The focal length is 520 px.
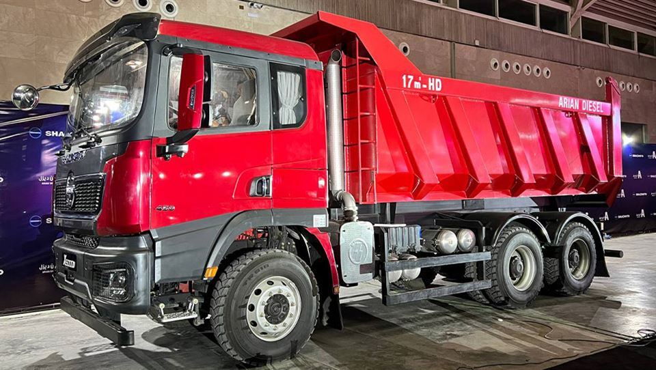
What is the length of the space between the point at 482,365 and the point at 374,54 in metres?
3.51

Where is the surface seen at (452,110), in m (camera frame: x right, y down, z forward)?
(1.65, -0.99, 6.93)

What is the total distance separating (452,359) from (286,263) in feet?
6.20

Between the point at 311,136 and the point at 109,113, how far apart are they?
6.38 ft

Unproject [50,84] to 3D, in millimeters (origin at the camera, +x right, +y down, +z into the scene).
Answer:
(-4888, -1774, 9234)

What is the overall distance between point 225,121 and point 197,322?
6.37ft

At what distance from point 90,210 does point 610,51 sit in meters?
20.9

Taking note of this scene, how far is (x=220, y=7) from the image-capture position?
11.1 metres

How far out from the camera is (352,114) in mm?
6125

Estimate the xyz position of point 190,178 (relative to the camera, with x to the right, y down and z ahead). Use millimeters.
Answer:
(-1219, -57, 4645)

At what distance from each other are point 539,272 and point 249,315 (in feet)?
15.5

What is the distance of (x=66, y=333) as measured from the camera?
6.66 meters

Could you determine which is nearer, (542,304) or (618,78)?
(542,304)

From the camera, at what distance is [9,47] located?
8734 millimetres

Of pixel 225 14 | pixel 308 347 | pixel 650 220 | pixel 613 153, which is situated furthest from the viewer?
pixel 650 220

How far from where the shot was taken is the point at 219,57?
4.86m

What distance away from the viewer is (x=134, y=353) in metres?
5.60

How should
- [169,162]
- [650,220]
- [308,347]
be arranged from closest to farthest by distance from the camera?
[169,162], [308,347], [650,220]

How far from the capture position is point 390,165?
6.29 metres

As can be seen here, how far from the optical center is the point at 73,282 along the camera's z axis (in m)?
4.84

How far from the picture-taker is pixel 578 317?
6.84 m

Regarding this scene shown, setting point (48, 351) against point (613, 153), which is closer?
point (48, 351)
